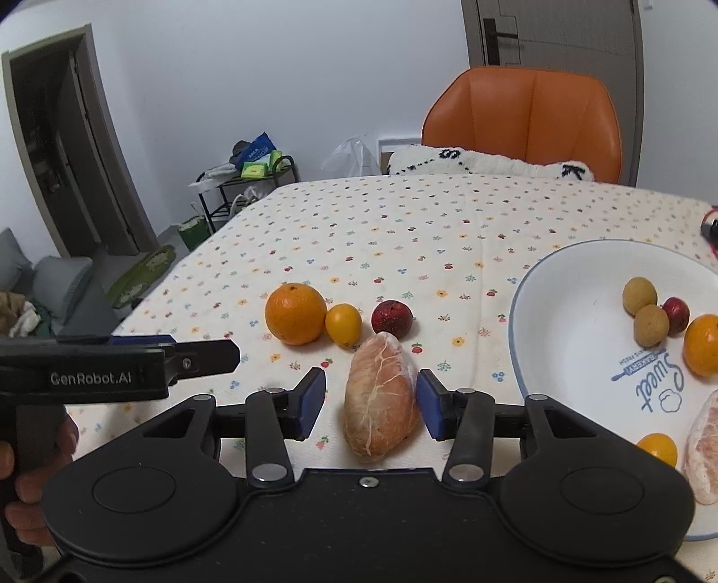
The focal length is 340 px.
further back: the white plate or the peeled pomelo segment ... the white plate
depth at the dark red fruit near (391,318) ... 204mm
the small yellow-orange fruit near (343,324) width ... 24mm
